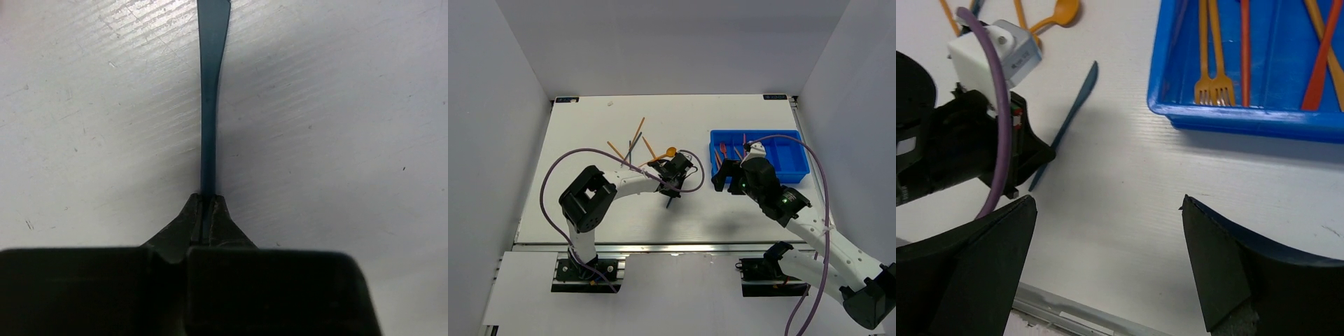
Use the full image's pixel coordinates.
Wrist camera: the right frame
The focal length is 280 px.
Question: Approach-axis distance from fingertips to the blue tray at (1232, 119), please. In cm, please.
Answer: 7.9 centimeters ahead.

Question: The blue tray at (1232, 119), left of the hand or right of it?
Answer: I'd say right.

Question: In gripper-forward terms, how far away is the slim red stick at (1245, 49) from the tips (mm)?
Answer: 185 millimeters along the approach axis.

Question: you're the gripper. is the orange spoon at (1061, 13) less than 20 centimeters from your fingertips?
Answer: no

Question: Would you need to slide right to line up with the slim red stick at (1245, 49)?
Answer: yes

